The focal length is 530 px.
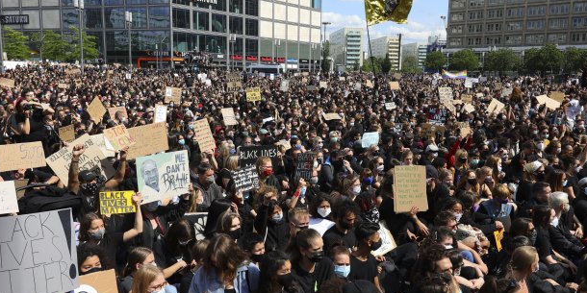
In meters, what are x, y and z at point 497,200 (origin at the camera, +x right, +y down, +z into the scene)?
(2.64, 0.70, 6.72)

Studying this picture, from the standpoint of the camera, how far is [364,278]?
4582mm

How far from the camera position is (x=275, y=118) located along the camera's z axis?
15916 millimetres

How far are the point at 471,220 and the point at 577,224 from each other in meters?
1.50

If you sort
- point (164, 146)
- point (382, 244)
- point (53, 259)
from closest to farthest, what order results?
point (53, 259) → point (382, 244) → point (164, 146)

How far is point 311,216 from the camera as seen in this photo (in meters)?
6.05

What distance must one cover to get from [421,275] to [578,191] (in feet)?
15.3

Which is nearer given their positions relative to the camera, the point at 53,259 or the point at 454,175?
the point at 53,259

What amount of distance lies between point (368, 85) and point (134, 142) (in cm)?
2766

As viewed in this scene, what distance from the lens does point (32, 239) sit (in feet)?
12.4

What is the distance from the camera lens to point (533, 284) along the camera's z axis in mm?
4415

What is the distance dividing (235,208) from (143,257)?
2.08m

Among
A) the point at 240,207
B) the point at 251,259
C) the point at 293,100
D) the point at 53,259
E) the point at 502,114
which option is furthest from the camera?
the point at 293,100

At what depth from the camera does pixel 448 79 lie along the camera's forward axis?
133ft

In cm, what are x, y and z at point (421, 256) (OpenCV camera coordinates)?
(103, 89, 418)

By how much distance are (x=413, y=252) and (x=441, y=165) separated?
416 cm

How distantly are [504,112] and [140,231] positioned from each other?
13955mm

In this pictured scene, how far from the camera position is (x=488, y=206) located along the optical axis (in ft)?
22.1

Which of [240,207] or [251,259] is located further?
[240,207]

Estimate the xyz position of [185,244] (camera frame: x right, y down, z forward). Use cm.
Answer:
(-104, 94, 507)

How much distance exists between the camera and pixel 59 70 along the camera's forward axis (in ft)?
136

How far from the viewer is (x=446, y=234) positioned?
16.0ft

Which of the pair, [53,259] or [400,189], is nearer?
[53,259]
